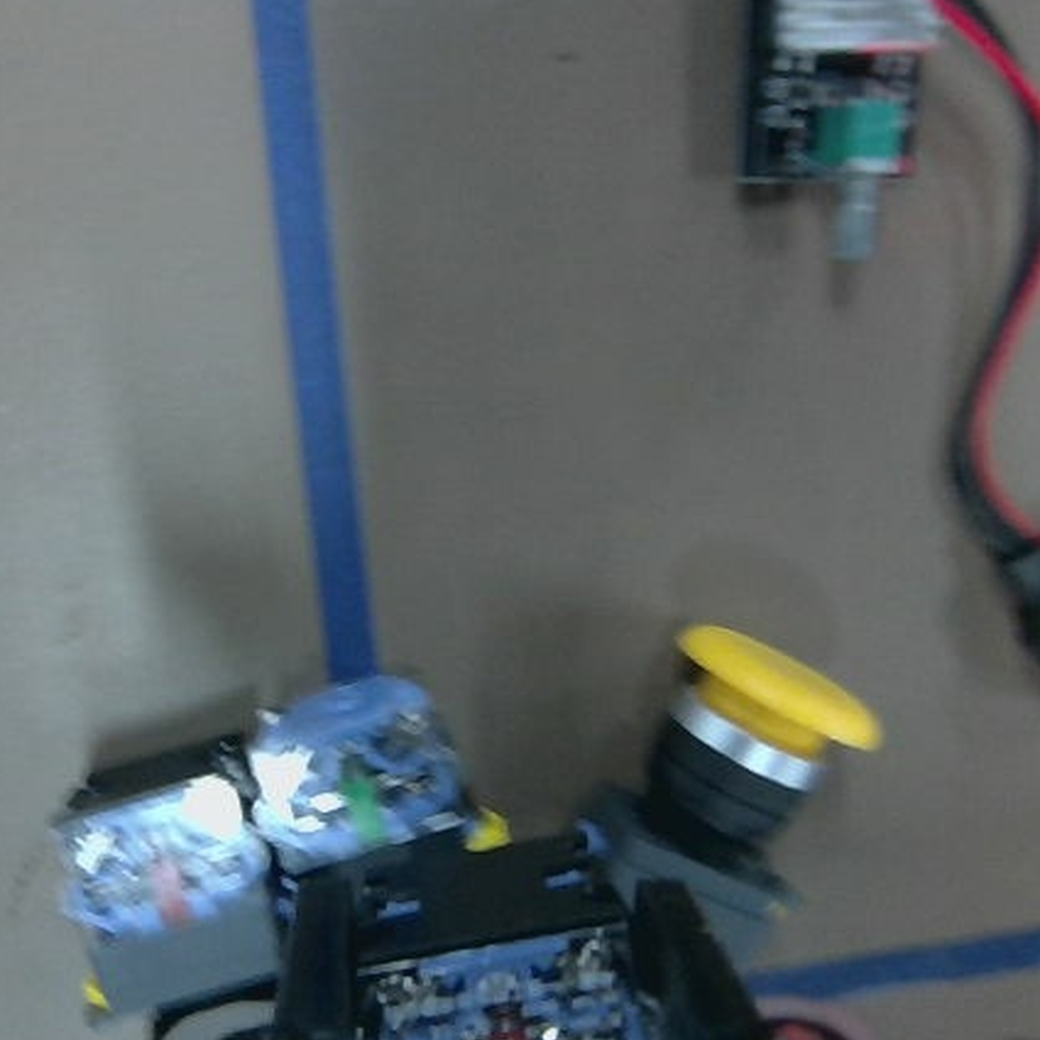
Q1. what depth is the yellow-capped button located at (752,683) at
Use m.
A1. 0.200

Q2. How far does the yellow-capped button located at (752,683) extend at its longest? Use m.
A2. 0.037

